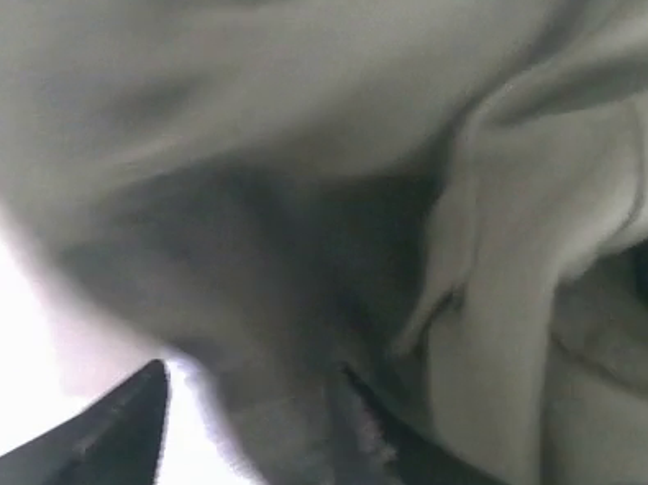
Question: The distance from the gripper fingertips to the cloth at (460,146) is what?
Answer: Approx. 6.7 cm

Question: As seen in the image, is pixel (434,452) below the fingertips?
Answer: Yes

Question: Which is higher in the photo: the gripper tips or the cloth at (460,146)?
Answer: The cloth at (460,146)

